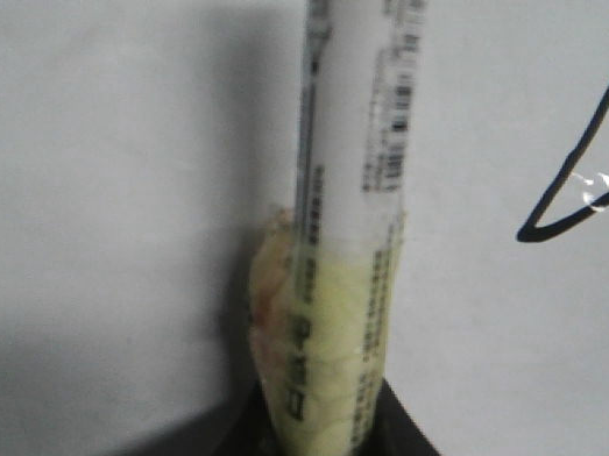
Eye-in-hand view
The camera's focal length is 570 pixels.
Checking: how far is the yellowish wrapping at pixel [323, 349] from my camera right now in cm? Roughly is fine.
Answer: About 9 centimetres from the camera.
If I want the fingers aimed exactly at the yellowish wrapping at pixel [323, 349], how do I shift them without going forward in cm? Roughly is fine.
Answer: Move the gripper 0 centimetres right and 3 centimetres up.
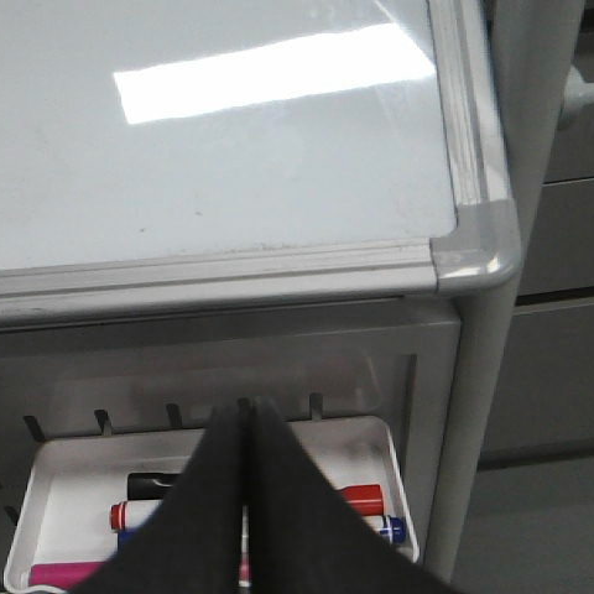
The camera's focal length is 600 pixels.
Checking: how far is the marker tray at pixel [46, 496] from my camera right now in cm? Roughly is fine.
Answer: About 35 centimetres from the camera.
If I want the fingers aimed exactly at the marker tray at pixel [46, 496], how do I shift them without going forward in cm? Roughly is fine.
Answer: Move the gripper 11 centimetres left and 16 centimetres down.
